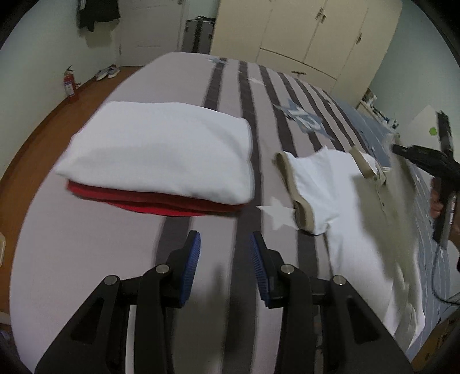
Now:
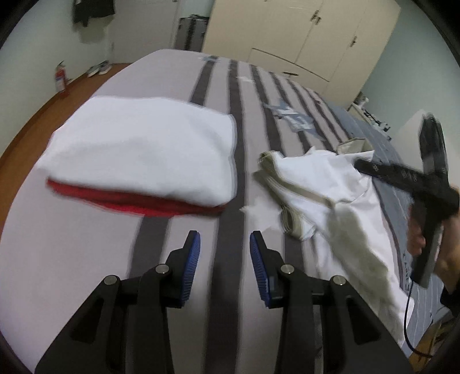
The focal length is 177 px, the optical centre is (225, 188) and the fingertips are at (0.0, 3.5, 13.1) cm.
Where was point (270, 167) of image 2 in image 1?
[283, 167]
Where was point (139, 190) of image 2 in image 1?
[161, 191]
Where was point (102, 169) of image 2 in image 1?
[124, 172]
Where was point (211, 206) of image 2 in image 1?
[232, 206]
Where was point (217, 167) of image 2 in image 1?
[235, 169]
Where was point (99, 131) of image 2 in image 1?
[119, 134]
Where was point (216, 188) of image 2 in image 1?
[235, 189]
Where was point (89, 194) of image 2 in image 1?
[111, 196]
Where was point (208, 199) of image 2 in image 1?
[228, 199]
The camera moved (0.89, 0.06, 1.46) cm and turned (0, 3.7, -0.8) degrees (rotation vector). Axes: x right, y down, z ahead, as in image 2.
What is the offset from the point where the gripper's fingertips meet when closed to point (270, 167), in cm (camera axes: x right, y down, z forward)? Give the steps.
Same point in image 1: (283, 167)
Lens distortion: small
Without the rotation = (283, 167) rotated by (0, -3.7, 0.8) degrees = (271, 168)
Parallax in x = 271 − 270 = 1 px, too small to triangulate
Depth by eye ≈ 30.1 cm
Right of the camera ≈ 7.8 cm
Down from the camera ≈ -3.7 cm
From the fingertips = (right, down, depth) − fingertips = (7.8, -3.7, 30.1) − (0.0, 3.5, 13.1) = (7.8, -7.2, 17.0) cm
Between the fingers? no
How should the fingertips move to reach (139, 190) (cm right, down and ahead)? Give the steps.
Same point in image 1: (161, 191)
Lens distortion: too large to triangulate
Depth by eye ≈ 18.6 cm
Right of the camera ≈ -9.8 cm
Down from the camera ≈ 0.2 cm
From the fingertips = (right, down, depth) − fingertips = (-9.8, 0.2, 18.6) − (0.0, 3.5, 13.1) = (-9.8, -3.3, 5.5) cm
Between the fingers? no
